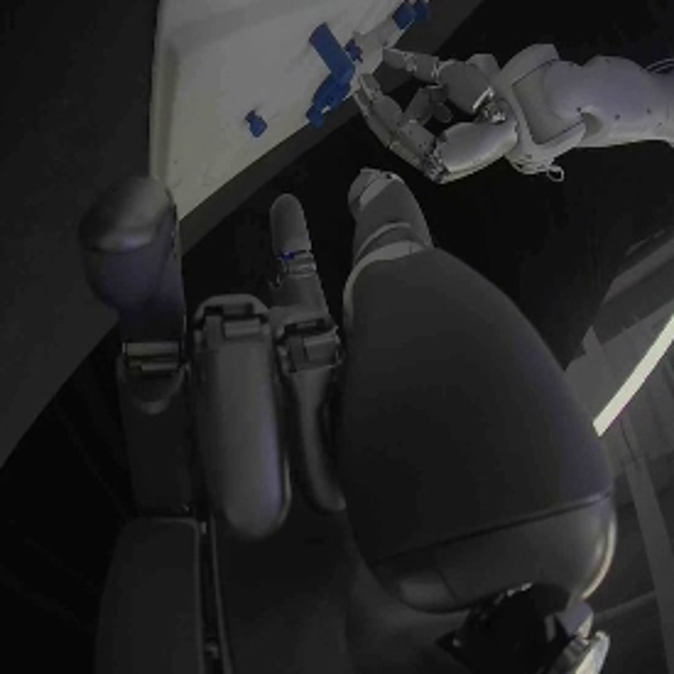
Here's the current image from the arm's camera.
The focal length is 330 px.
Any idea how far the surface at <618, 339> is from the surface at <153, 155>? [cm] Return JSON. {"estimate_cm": 312.8}
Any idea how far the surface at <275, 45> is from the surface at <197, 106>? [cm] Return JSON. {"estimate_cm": 6.2}
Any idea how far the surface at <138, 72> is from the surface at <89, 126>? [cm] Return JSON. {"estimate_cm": 3.3}
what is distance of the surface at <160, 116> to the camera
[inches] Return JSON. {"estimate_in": 6.2}
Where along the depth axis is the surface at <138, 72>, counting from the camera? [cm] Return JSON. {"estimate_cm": 13.2}
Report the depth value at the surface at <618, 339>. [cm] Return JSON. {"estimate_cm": 213.5}
